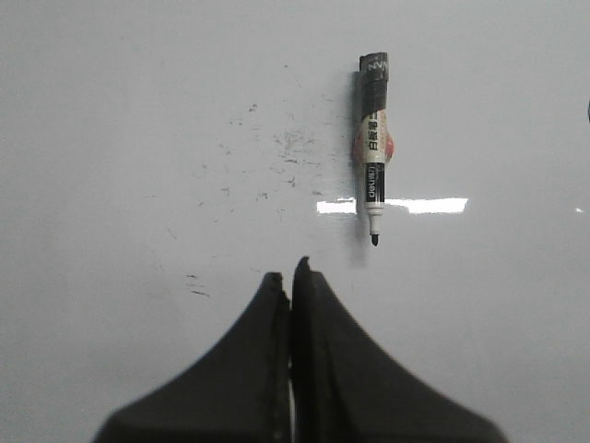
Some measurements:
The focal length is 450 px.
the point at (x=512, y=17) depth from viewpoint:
35.9 centimetres.
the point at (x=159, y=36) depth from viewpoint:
35.1 centimetres.
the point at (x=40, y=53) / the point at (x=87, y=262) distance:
16.4 centimetres.
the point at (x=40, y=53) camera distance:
34.8 centimetres.
